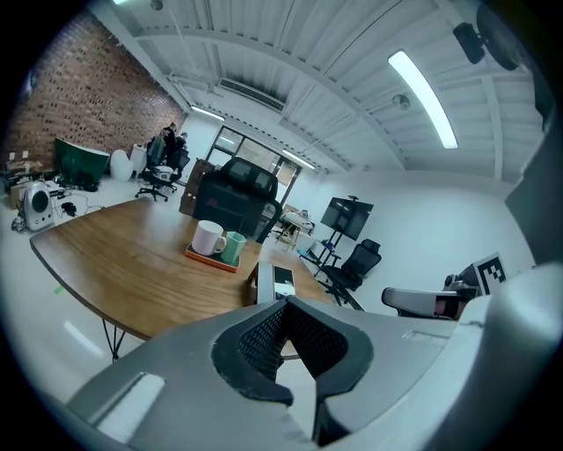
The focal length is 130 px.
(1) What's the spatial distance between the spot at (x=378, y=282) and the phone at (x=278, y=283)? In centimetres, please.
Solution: 214 centimetres
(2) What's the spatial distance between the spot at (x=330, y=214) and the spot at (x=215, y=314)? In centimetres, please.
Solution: 277 centimetres
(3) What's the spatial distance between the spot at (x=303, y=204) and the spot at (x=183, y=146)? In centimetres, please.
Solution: 410 centimetres
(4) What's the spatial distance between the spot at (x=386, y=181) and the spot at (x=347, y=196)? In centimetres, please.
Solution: 101 centimetres
